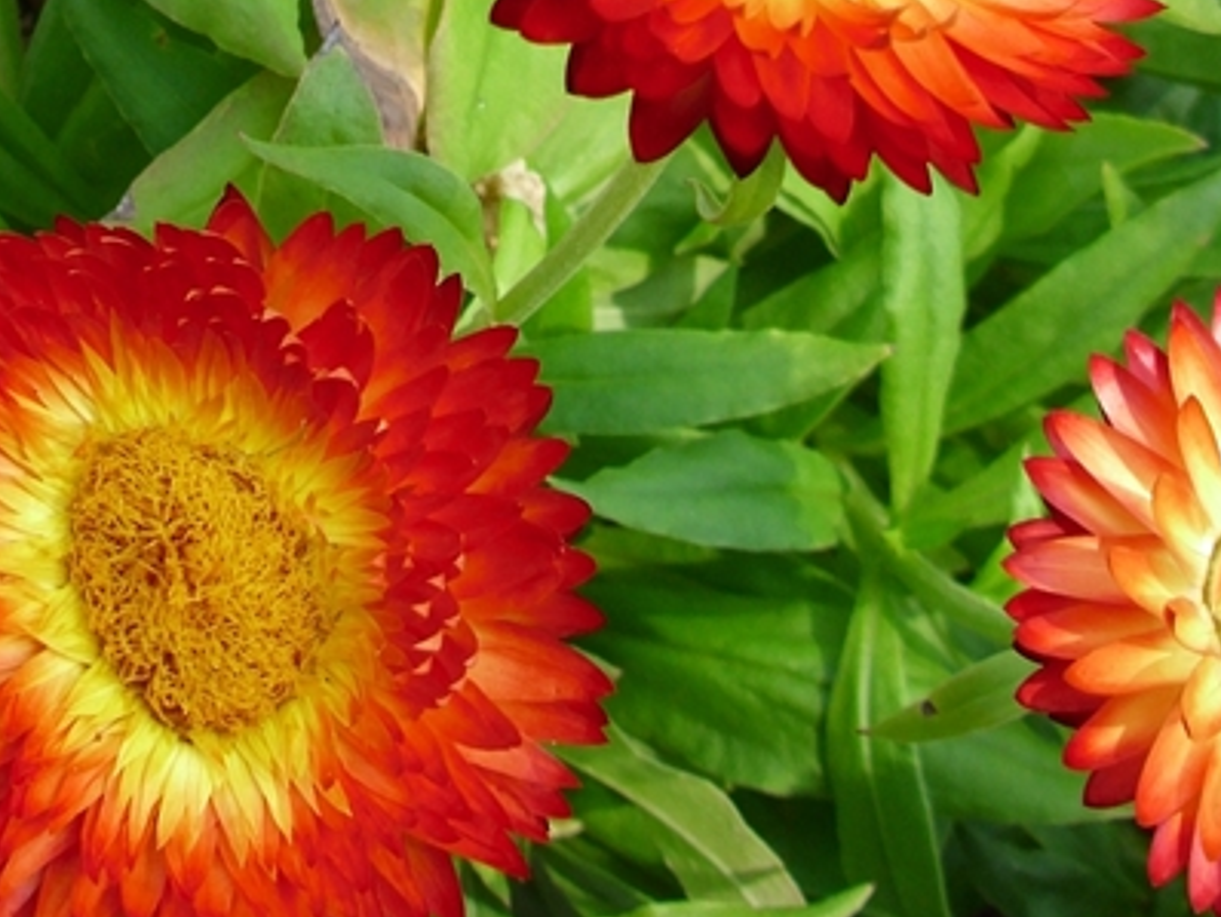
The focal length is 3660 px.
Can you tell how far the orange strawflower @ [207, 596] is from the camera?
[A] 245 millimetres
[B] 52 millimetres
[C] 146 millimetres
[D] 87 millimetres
[A]
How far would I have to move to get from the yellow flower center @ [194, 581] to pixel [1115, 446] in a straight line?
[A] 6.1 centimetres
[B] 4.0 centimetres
[A]
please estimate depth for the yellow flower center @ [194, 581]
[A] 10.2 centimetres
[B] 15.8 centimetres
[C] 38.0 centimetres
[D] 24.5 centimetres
[D]
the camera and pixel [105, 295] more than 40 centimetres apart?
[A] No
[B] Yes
[A]
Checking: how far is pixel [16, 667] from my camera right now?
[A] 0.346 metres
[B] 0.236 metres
[B]
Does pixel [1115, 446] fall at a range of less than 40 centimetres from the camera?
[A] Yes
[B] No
[A]
